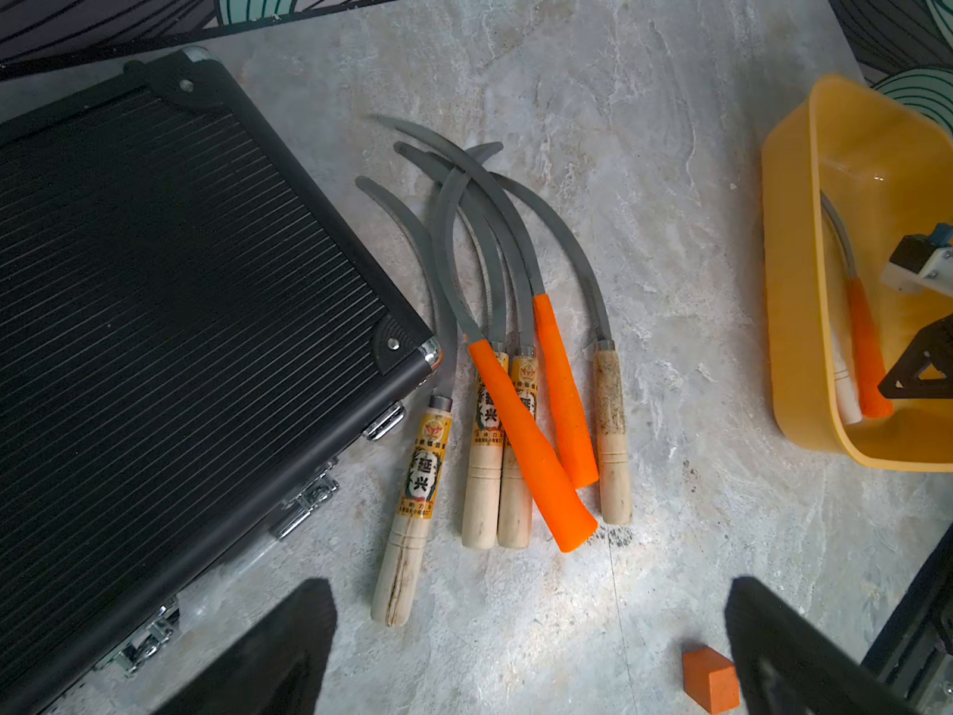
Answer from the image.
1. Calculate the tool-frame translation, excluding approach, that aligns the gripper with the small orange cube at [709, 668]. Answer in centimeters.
right: 14.2; down: 25.3
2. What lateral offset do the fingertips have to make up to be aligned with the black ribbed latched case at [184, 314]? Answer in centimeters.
left: 16.9
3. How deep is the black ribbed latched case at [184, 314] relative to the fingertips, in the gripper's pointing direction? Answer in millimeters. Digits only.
124
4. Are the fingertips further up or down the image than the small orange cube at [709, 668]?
up
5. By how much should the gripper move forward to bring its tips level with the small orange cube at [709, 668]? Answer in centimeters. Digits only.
11.7
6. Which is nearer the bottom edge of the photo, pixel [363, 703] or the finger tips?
pixel [363, 703]
